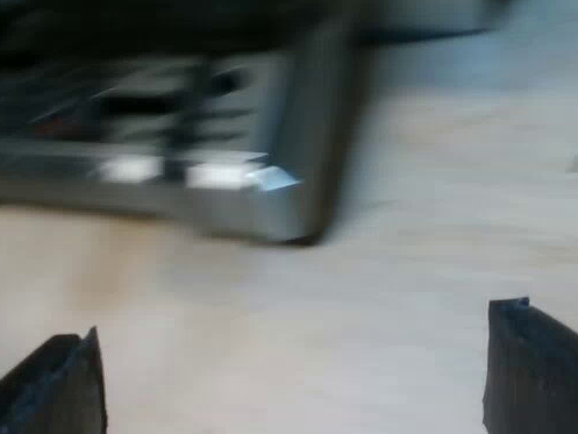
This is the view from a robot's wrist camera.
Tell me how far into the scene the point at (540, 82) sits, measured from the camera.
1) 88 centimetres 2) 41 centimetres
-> 2)
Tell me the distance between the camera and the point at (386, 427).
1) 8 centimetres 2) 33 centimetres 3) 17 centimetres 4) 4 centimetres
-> 2)
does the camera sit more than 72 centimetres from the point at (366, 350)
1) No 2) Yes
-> 1)
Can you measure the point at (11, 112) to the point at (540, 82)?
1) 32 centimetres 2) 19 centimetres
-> 1)
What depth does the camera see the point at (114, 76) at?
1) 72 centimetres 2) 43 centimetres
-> 2)
